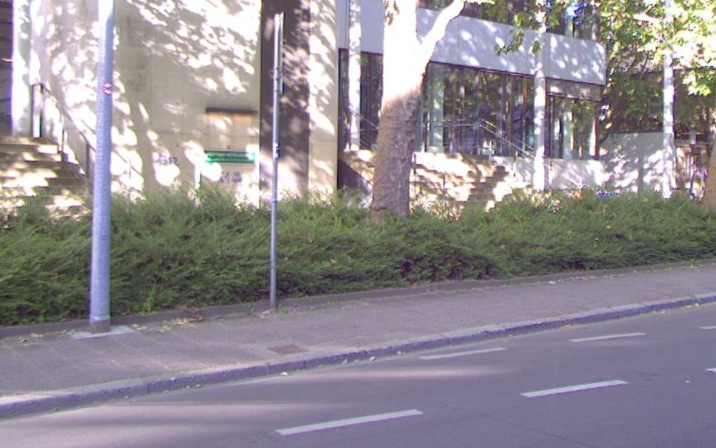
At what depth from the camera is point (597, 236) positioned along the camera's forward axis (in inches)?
555

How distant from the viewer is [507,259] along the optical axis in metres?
12.3

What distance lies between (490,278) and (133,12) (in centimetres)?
942

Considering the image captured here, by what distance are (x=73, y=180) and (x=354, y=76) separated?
332 inches

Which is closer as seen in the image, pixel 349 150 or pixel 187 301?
pixel 187 301

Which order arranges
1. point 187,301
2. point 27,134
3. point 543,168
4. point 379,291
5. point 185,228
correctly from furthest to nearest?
point 543,168 → point 27,134 → point 379,291 → point 185,228 → point 187,301

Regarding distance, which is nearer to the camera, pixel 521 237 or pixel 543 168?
pixel 521 237

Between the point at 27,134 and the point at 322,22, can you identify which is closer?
the point at 27,134

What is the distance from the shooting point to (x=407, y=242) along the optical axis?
35.4 ft

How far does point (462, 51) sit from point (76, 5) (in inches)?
614

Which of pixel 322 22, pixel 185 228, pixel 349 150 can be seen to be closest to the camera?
pixel 185 228

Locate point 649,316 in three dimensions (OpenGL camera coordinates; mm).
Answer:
(3540, -1081, -9997)

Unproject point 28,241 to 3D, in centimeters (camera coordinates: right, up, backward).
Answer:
(-334, -17, -858)

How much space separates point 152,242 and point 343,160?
40.3 ft

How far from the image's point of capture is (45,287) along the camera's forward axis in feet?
26.8

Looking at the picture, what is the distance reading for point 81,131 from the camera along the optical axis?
54.6 feet

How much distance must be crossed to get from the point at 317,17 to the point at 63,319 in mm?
12703

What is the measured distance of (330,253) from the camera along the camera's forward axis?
10.4 metres

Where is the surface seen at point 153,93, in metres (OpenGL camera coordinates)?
(-4.17, 2.59, -17.02)

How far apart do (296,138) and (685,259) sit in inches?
350

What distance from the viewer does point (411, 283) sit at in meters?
10.9

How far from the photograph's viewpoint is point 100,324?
8.10 m

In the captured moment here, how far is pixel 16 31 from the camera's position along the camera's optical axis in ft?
53.4
